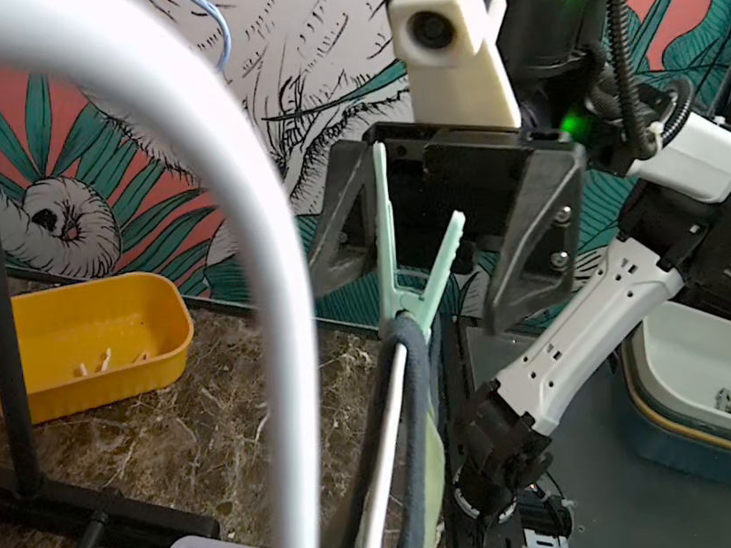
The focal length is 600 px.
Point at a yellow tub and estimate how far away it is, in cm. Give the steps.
Location: (77, 340)
Endpoints: (94, 280), (118, 401)
Size in pixels = sqrt((118 - 94)^2 + (401 - 280)^2) = 123 px
Physical size: about 16.6 cm
Distance from the camera = focal length * physical size / size in pixels = 600 * 16.6 / 123 = 81.0 cm
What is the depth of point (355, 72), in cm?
75.9
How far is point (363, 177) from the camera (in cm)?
29.1
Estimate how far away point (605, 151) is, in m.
0.365
